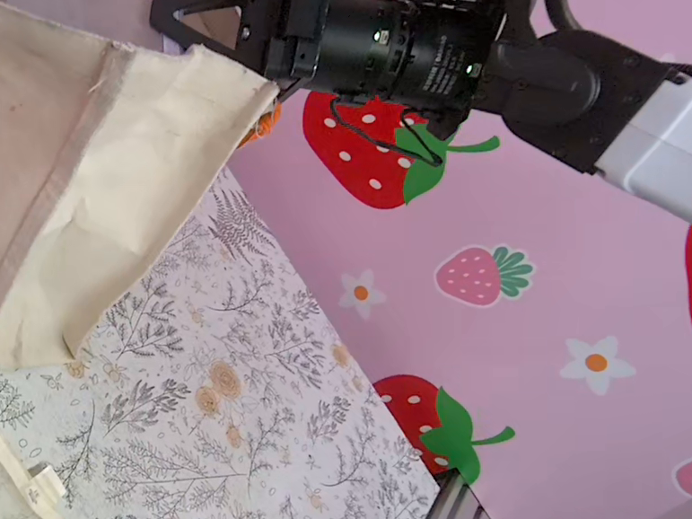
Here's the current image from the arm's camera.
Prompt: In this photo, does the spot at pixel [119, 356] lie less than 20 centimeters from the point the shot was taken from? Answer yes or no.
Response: no

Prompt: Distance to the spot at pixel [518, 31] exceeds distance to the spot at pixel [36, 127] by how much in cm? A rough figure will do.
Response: 10 centimeters

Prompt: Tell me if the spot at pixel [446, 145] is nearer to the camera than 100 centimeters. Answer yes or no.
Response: yes

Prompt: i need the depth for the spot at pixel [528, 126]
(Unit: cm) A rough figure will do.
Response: 39 centimeters

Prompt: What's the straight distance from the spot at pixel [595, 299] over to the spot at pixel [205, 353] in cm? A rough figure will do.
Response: 42 centimeters

